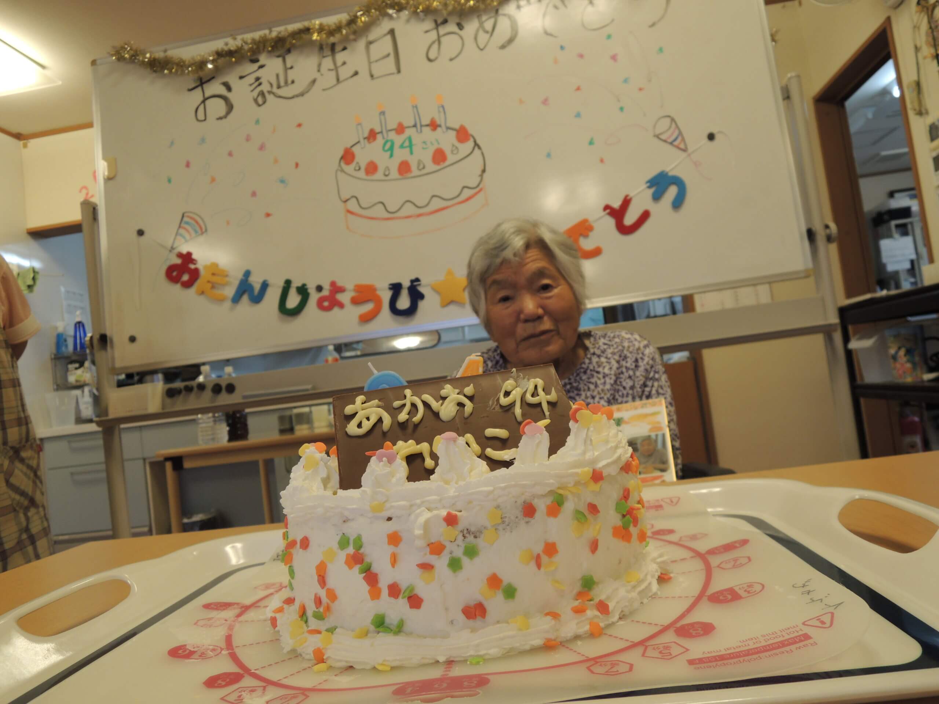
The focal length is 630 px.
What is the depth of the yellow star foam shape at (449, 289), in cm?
229.1
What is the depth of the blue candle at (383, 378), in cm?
92.9
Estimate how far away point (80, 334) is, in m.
5.070
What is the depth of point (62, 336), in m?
5.082
